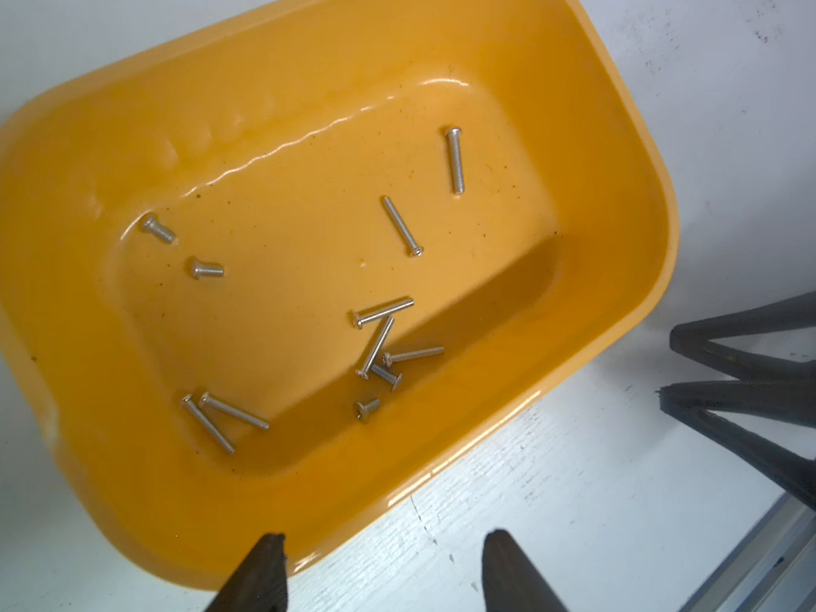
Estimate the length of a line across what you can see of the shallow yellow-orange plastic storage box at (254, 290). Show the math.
Actual size ≈ 24.4 cm
Edge pixels: (30, 402), (632, 102)
Size in pixels = √((632 − 30)² + (402 − 102)²) = 673 px
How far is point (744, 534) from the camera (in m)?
0.25
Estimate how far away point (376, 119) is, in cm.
21.5
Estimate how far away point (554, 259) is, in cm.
23.1
